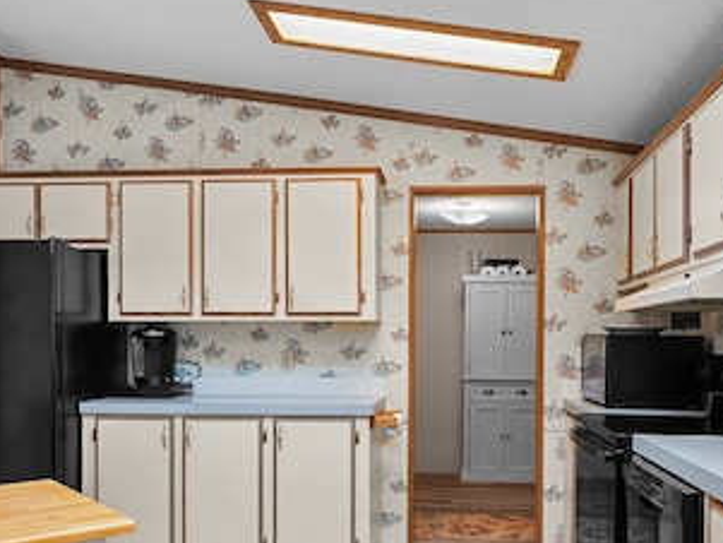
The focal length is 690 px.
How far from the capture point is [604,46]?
9.30 feet

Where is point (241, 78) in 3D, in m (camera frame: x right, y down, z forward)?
(-0.63, -1.02, 4.00)

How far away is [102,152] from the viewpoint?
4329mm

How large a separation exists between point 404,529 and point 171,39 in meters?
2.84

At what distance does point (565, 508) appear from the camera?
3619 mm

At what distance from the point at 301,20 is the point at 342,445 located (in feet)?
6.41

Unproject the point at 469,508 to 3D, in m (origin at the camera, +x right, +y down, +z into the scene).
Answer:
(0.84, 1.82, 5.07)

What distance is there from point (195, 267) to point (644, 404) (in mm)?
2406

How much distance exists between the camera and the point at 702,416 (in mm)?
2765

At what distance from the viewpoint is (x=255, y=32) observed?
133 inches

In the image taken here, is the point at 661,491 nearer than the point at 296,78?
Yes

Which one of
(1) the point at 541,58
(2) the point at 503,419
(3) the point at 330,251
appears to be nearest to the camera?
(1) the point at 541,58

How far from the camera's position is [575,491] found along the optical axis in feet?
10.1

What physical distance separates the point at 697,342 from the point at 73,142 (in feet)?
12.0

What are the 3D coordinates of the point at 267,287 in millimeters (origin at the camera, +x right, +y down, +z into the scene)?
(-485, 101, 3755)

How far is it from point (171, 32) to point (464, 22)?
4.80ft

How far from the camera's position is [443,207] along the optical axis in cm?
542

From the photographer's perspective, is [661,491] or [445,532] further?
[445,532]

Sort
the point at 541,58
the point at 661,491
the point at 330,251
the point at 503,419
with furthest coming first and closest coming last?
the point at 503,419
the point at 330,251
the point at 541,58
the point at 661,491

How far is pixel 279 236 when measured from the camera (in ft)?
12.4

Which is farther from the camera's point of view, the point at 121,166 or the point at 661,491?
the point at 121,166

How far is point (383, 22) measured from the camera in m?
3.01

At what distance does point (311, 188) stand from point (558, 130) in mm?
1412
